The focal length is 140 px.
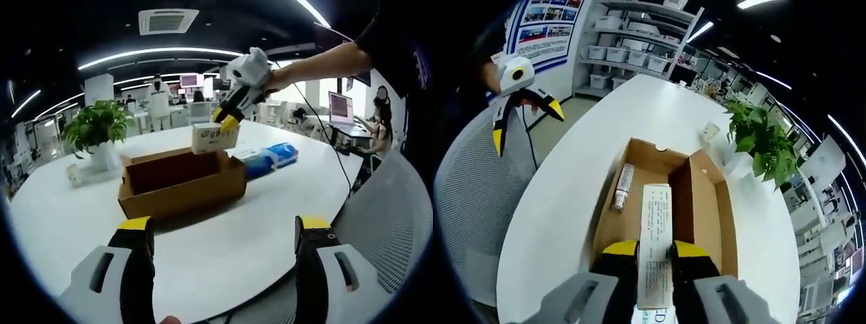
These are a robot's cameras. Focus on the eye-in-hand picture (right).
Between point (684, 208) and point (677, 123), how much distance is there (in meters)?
0.491

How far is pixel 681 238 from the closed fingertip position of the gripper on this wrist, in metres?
0.146

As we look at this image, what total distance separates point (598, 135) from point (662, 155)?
0.743ft

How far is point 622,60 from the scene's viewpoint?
1.574 meters

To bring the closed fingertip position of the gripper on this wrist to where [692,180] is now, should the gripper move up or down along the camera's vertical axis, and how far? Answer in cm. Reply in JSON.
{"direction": "up", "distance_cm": 4.2}

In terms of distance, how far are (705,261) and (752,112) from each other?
1.474ft

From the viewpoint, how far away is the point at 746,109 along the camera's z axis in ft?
1.393

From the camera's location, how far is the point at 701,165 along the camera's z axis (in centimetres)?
37.5

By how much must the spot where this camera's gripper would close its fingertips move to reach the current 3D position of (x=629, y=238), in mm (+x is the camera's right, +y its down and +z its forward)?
(-66, 75, 137)

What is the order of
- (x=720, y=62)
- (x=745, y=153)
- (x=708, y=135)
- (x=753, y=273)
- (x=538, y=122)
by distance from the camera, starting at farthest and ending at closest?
1. (x=720, y=62)
2. (x=538, y=122)
3. (x=708, y=135)
4. (x=745, y=153)
5. (x=753, y=273)

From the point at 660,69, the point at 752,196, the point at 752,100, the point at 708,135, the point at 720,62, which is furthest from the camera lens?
the point at 752,100

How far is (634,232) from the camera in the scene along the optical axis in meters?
0.277

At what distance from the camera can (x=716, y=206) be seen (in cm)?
36.6

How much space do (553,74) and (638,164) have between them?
201.6 centimetres

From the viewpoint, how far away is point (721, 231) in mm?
325

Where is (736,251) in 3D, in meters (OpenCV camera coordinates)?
(0.193, 0.186, 0.268)

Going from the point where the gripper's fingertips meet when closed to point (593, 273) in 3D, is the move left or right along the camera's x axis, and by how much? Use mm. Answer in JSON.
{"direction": "left", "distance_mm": 45}

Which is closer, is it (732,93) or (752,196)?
(752,196)

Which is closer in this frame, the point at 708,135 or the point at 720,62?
the point at 708,135

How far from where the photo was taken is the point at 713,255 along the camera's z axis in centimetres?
26.1

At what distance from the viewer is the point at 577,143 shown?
0.373 metres

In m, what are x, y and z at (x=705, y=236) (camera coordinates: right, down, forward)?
(0.097, 0.122, 0.250)

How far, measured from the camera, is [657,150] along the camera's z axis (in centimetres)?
34.6

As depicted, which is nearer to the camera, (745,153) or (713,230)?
(713,230)

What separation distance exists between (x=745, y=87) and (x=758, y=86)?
27.84 inches

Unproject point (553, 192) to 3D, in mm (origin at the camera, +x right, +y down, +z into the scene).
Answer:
(-233, 40, 264)

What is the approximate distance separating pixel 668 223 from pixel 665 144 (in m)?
0.422
